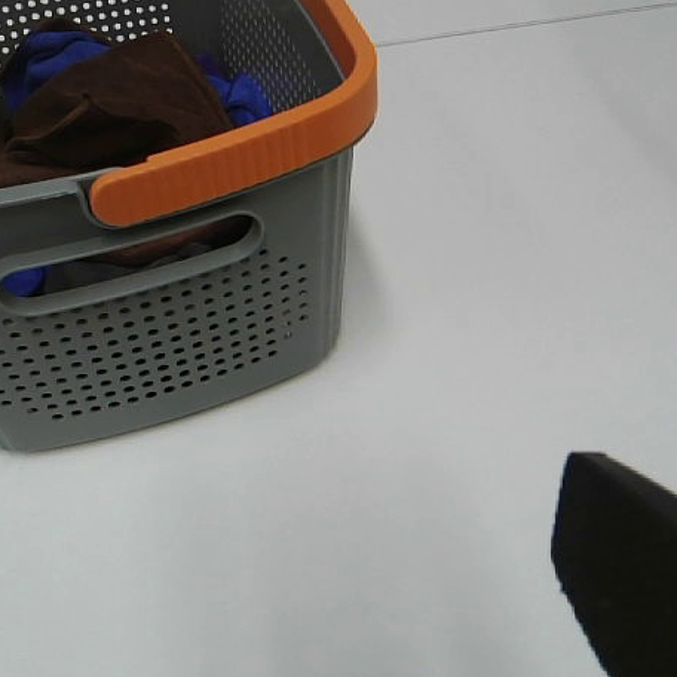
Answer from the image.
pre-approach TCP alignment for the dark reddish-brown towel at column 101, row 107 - 94 millimeters left, then 34 millimeters up
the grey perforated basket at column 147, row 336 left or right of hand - Left
